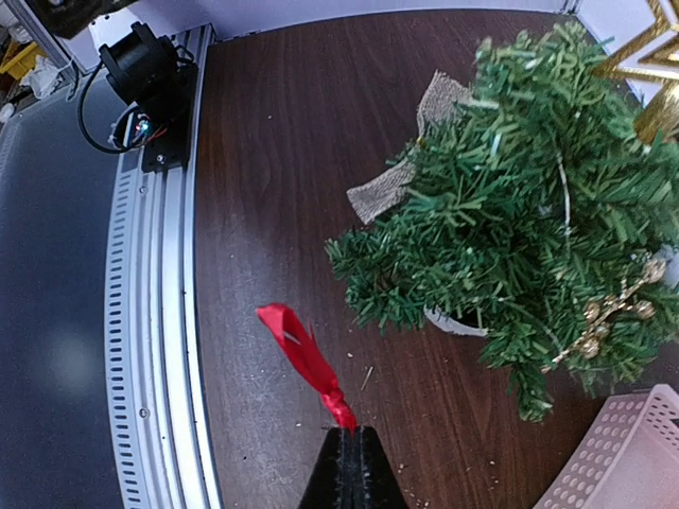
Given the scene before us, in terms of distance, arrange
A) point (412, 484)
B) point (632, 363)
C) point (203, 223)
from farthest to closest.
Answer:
point (203, 223)
point (412, 484)
point (632, 363)

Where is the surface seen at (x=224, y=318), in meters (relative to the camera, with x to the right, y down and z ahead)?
(-0.125, 0.069, 0.356)

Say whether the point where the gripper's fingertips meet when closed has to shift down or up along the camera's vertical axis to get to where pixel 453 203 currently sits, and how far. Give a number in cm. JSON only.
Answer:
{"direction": "up", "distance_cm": 7.4}

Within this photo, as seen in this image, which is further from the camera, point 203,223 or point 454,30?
point 454,30

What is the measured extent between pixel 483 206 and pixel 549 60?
2.47 inches

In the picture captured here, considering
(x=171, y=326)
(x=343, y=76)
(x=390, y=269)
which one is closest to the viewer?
(x=390, y=269)

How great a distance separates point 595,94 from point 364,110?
0.364 m

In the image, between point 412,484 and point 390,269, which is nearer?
point 390,269

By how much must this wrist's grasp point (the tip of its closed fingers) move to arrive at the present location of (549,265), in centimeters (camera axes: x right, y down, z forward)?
(8.6, -4.9, 4.5)

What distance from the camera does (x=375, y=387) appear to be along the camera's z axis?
12.80 inches

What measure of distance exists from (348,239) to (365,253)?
0.050 feet

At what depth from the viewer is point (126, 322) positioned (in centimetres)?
35.7

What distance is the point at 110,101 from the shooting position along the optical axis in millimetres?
484

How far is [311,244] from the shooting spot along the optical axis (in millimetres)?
377

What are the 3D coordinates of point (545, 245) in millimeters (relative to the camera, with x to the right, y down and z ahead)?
(84, -3, 134)

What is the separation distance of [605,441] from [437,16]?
0.632 m

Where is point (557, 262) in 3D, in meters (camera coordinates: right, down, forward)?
(0.090, 0.004, 0.135)

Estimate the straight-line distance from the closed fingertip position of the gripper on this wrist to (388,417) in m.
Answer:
0.248

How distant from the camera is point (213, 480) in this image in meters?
0.299

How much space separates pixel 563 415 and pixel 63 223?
0.679m

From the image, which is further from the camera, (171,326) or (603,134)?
(171,326)

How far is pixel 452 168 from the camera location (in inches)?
5.46

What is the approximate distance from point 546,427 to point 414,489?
14.7 cm

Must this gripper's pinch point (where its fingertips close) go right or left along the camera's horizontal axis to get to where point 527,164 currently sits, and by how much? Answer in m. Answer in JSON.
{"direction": "right", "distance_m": 0.061}

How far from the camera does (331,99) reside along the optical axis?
0.443 m

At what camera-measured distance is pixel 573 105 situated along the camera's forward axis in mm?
101

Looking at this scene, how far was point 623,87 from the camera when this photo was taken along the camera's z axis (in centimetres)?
44.0
